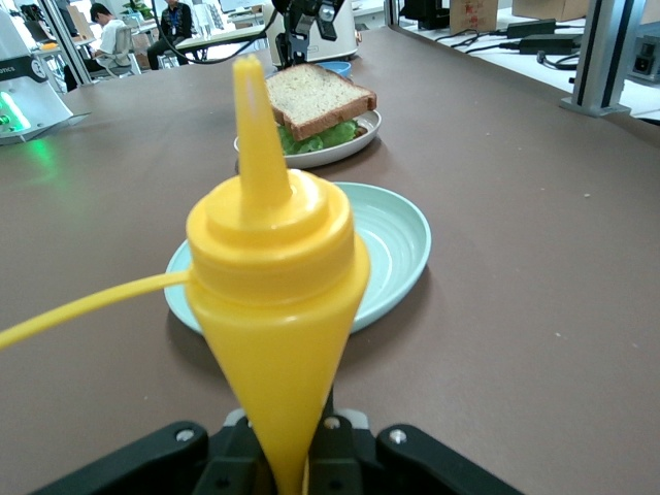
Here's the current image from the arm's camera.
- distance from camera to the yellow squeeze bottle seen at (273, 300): 8 cm
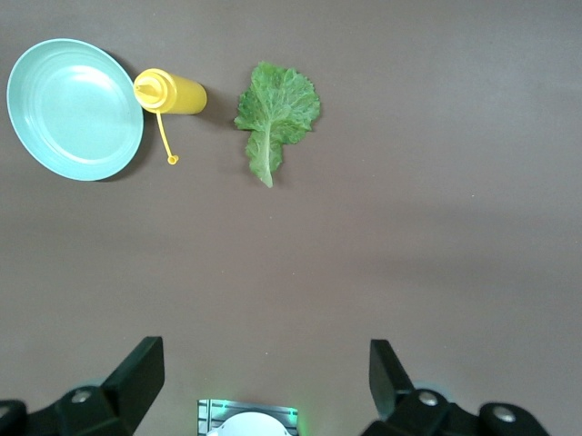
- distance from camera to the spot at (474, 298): 61 cm
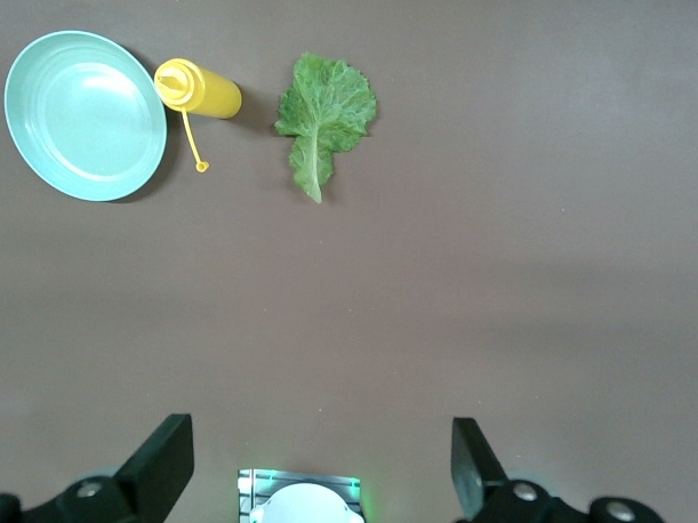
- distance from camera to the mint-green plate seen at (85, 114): 57 cm
